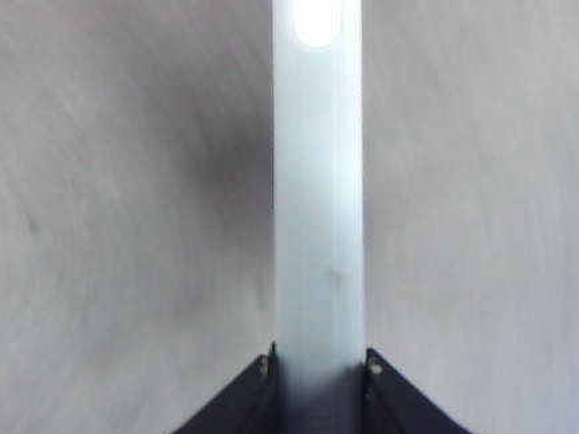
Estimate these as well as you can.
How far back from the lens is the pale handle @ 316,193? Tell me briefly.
Around 4.5 inches.
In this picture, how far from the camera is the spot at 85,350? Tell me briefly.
Estimated at 12.0 inches.
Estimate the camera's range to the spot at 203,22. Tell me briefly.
Somewhere near 13.6 inches.
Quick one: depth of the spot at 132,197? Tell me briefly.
I'd estimate 12.8 inches.
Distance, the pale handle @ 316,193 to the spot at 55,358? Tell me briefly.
They're about 9.4 inches apart.
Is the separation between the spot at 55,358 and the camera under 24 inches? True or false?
True.
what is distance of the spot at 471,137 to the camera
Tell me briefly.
I'd say 12.5 inches.
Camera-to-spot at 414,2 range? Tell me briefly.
It's about 13.4 inches away.
